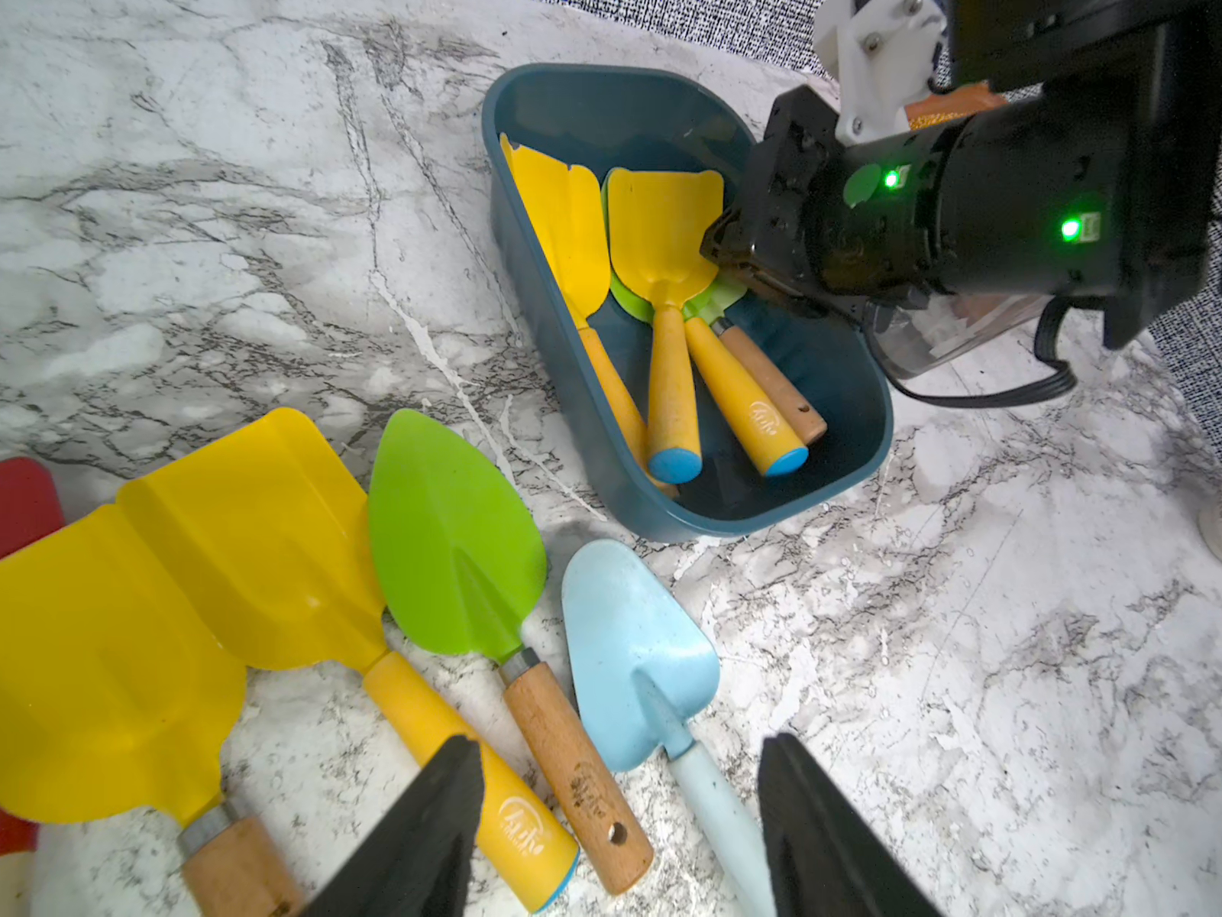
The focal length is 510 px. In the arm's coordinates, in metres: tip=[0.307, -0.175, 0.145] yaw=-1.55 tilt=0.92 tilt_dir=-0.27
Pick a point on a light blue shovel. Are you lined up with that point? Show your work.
Light blue shovel: at (633, 650)
Going straight down, the gripper lands at: (494, 723)
Error right in the picture ≈ 0.060 m
Error up in the picture ≈ 0.028 m
Picture right, in the arm's axes = (cos(yaw), sin(yaw)) = (cos(-1.55), sin(-1.55)) = (0.021, -1.000)
Picture up, in the arm's axes = (-sin(yaw), cos(yaw)) = (1.000, 0.021)
Move = error right × picture right + error up × picture up = 0.060 × (0.021, -1.000) + 0.028 × (1.000, 0.021) = (0.029, -0.059) m
Goal = tip + move = (0.307, -0.175) + (0.029, -0.059) = (0.336, -0.234) m
Length of the move = √(0.029² + (-0.059)²) = 0.066 m
Lined up (within 0.02 m)? 0.066 ≥ 0.02, so no
